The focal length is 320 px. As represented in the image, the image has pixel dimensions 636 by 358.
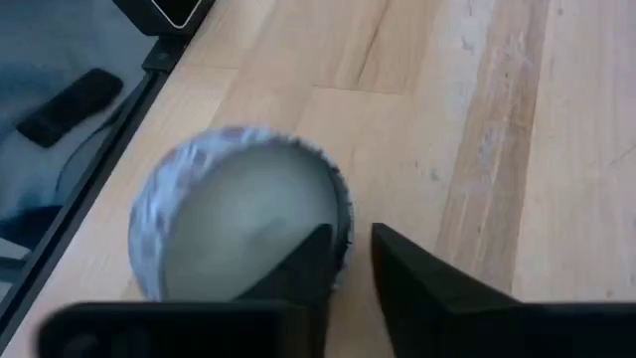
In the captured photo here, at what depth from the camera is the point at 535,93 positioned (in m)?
0.14

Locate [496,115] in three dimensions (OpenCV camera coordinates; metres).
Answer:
(0.076, -0.028, 0.136)

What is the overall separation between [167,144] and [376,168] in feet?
0.38

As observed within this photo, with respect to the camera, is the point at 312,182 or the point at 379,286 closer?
the point at 379,286

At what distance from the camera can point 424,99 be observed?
0.15m

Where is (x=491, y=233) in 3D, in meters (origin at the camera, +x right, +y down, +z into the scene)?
(0.064, 0.020, 0.119)

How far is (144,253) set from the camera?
0.331 ft

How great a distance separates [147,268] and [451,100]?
137mm

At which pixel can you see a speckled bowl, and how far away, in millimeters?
[238,219], 115 millimeters

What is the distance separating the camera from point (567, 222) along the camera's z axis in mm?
114

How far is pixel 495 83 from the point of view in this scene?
0.14 m

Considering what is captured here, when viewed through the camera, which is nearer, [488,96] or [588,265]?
[588,265]

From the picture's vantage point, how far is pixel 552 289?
0.11 m

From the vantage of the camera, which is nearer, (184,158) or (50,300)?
(184,158)

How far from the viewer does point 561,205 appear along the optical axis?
11.7 cm

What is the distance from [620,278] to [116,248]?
0.21 metres

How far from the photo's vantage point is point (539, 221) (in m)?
0.12

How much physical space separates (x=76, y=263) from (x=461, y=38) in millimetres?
223
